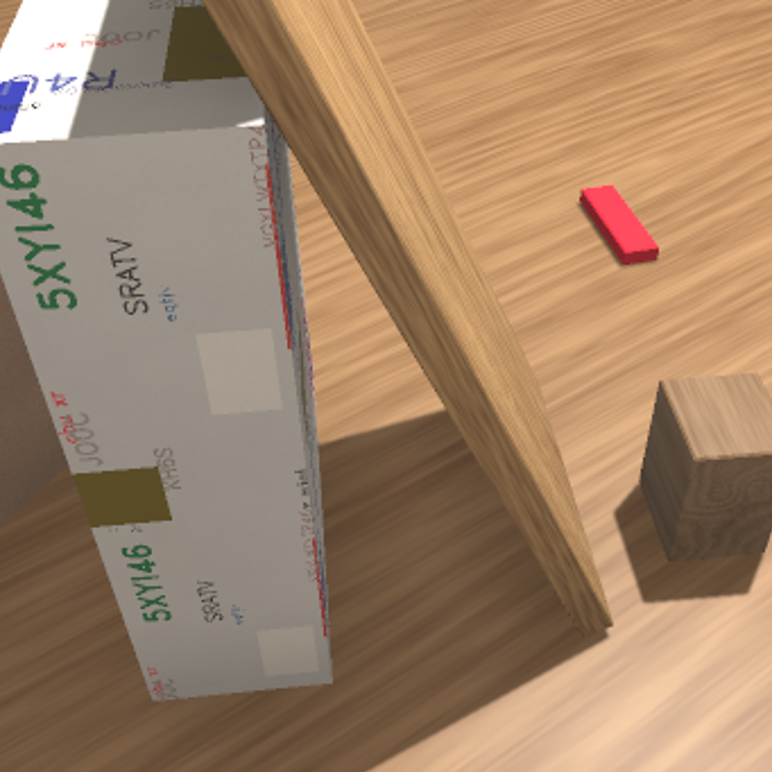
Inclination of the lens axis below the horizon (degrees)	42
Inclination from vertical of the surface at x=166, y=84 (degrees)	90
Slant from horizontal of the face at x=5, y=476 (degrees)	90
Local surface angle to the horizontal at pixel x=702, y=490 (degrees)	90
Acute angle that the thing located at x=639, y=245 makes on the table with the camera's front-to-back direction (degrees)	10
